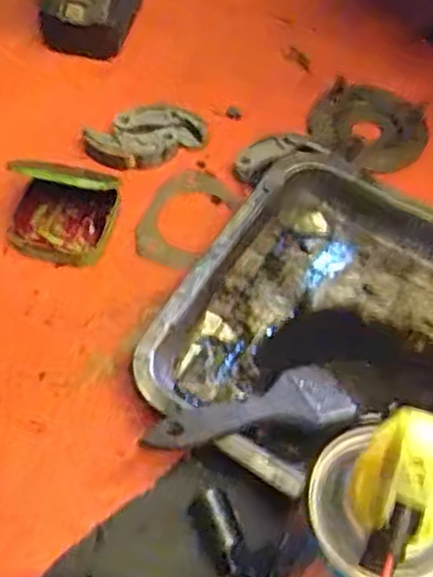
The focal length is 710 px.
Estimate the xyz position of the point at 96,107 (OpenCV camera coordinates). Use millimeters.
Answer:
(-115, -175, 675)

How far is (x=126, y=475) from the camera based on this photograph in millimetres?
485

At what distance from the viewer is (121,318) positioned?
1.789 ft

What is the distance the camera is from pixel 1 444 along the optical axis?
495 millimetres

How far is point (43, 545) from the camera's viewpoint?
1.511 feet

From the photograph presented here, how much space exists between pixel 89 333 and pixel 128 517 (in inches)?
5.52

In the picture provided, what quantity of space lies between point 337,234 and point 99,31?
1.003 feet

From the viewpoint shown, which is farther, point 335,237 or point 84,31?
point 84,31

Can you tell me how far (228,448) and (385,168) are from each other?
0.328 m

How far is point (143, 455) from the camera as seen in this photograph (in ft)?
1.611

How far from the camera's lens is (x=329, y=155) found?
24.58 inches

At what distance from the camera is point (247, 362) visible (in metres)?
0.528

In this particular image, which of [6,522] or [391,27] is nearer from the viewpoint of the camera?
[6,522]

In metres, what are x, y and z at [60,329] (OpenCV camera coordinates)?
(-0.118, 0.030, 0.537)

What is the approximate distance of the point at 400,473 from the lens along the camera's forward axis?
0.796 ft

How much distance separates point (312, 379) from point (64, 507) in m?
0.186

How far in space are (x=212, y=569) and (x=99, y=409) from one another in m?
0.133

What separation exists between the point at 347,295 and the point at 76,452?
236 millimetres

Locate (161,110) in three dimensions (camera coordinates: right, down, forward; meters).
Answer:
(-0.050, -0.163, 0.640)

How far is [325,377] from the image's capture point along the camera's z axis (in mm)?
502

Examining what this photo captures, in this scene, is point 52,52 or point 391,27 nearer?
point 52,52

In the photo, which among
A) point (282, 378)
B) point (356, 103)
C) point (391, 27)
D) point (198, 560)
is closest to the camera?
point (198, 560)

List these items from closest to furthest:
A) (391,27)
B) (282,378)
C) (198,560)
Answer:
(198,560), (282,378), (391,27)
